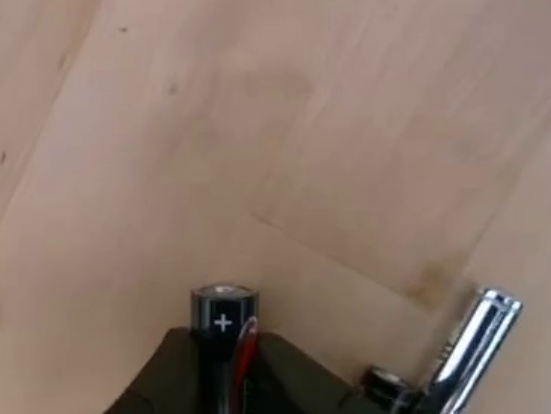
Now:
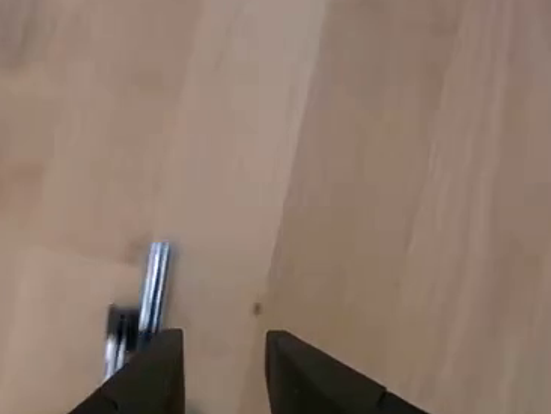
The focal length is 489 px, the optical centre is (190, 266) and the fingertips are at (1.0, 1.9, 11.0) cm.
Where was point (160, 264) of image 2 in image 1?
[489, 326]
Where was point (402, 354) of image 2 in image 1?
out of view
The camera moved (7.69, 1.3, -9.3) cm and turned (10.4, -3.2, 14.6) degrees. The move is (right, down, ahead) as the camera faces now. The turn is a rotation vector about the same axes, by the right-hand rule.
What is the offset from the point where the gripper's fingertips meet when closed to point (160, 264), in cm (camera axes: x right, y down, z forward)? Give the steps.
Same point in image 1: (489, 326)
Lens distortion: small
With the camera's turn undone = (489, 326) rotated by (-10.4, 3.2, -14.6) degrees = (554, 335)
Shift in x = 554 - 160 = 394 px
Pixels from centre = 554 - 190 = 364 px
Depth = (focal length × move right - pixels from centre × move ahead) / shift = (489 × 7.69 - 364 × (-9.3)) / 394 = (3760.41 - (-3385.2)) / 394 = 7145.61 / 394 = 18.1 cm
Right of the camera = (x - centre x) × depth / focal length = (160 - 190) × 18.1 / 489 = -1.1 cm
Down from the camera = (y - centre y) × depth / focal length = (264 - 266) × 18.1 / 489 = -0.1 cm
From the fingertips = (right, down, depth) - fingertips = (-1.1, -0.1, 18.1) - (1.0, 1.9, 11.0) = (-2.1, -2.0, 7.1) cm
Is that point where the fingertips would close? no
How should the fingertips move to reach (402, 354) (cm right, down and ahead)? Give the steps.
Same point in image 1: out of view, so can't triangulate
Estimated depth ≈ 18.1 cm
Right of the camera = (x - centre x) × depth / focal length = (402 - 190) × 18.1 / 489 = 7.8 cm
Down from the camera = (y - centre y) × depth / focal length = (354 - 266) × 18.1 / 489 = 3.3 cm
From the fingertips = (right, down, depth) - fingertips = (7.8, 3.3, 18.1) - (1.0, 1.9, 11.0) = (6.8, 1.4, 7.1) cm
Is that point where the fingertips would close? no
